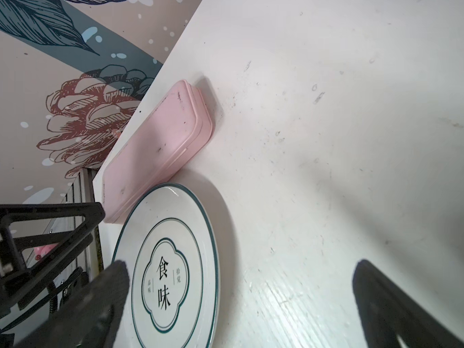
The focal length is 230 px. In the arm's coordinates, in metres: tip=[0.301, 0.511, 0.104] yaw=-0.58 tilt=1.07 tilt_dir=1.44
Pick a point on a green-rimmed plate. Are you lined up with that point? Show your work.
Green-rimmed plate: pixel (166, 248)
Where the gripper would land if it went straight down: (317, 265)
Error right in the picture ≈ -0.167 m
Error up in the picture ≈ 0.014 m
Picture right, in the arm's axes = (cos(yaw), sin(yaw)) = (cos(-0.58), sin(-0.58)) = (0.836, -0.548)
Picture up, in the arm's axes = (-sin(yaw), cos(yaw)) = (0.548, 0.836)
Move = error right × picture right + error up × picture up = -0.167 × (0.836, -0.548) + 0.014 × (0.548, 0.836) = (-0.132, 0.103) m
Goal = tip + move = (0.301, 0.511) + (-0.132, 0.103) = (0.169, 0.614) m
Length of the move = √((-0.132)² + 0.103²) = 0.167 m
Lined up (within 0.02 m)? 0.167 ≥ 0.02, so no
